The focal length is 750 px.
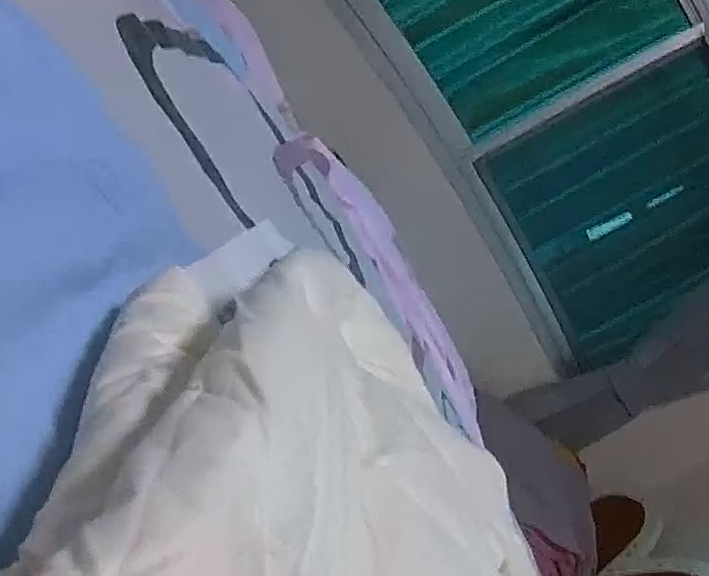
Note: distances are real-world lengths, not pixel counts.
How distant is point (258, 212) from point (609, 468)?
2.085 metres

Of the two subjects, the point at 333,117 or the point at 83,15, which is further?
the point at 333,117

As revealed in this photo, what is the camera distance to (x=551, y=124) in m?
2.046

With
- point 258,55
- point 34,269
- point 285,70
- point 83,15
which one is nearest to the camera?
point 34,269

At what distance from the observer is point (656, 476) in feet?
7.400

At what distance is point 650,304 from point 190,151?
207.5 centimetres

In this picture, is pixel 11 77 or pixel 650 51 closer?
pixel 11 77

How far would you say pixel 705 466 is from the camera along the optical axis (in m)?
2.190

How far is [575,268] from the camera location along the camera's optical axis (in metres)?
2.168

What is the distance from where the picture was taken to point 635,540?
6.512ft

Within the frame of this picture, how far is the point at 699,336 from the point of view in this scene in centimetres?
206.9

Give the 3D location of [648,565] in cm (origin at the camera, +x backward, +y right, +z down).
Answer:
(-186.5, 85.7, 71.5)

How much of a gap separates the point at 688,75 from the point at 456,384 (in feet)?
5.074

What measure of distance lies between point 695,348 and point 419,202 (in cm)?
93.7

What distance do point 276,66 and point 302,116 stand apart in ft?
0.493

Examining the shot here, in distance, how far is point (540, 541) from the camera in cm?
161.5

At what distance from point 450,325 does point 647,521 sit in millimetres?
835

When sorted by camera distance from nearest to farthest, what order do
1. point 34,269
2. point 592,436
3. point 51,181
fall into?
point 34,269, point 51,181, point 592,436

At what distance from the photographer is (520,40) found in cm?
197.8

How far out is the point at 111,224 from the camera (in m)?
0.244

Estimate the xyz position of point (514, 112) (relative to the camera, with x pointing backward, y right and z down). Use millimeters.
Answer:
(-2037, 461, -502)

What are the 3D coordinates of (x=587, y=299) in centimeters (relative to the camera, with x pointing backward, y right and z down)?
(-219.4, 71.3, 1.2)
